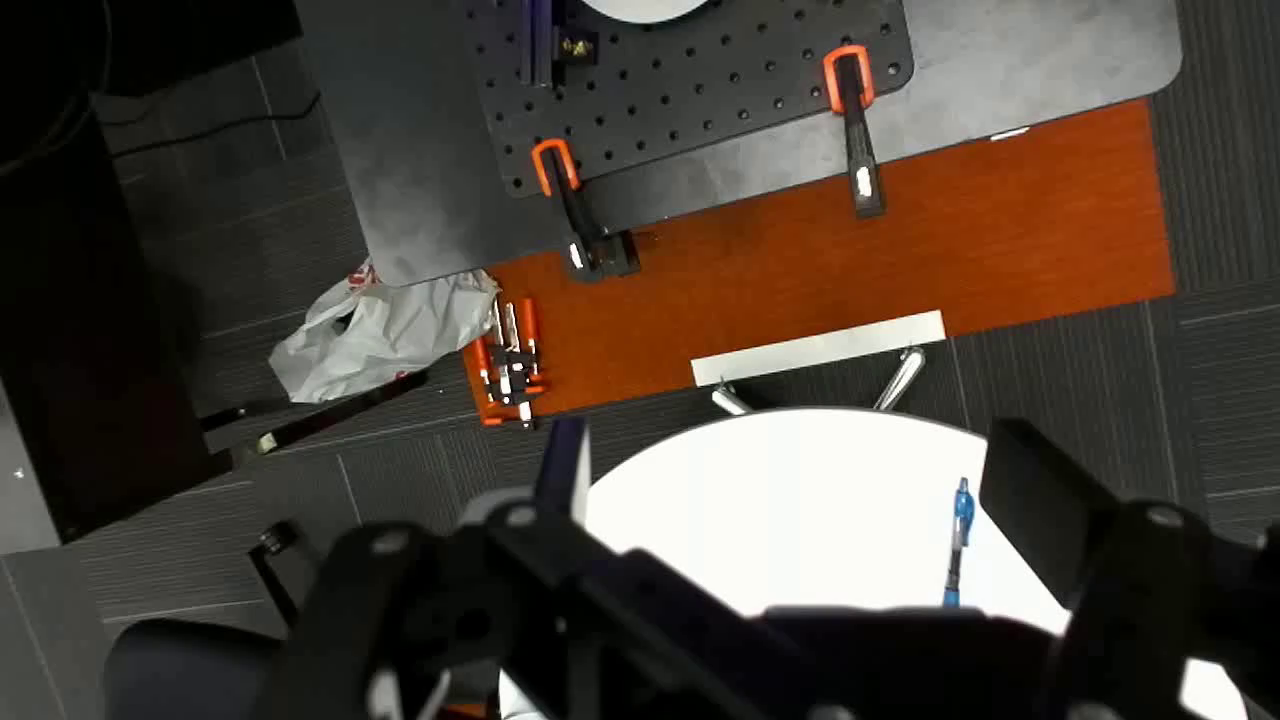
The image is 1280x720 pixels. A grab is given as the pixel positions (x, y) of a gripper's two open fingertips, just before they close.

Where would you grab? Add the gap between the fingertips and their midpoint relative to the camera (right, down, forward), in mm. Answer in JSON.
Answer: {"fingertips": [[935, 530], [980, 535]], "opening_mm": 32, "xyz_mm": [240, 131, 564]}

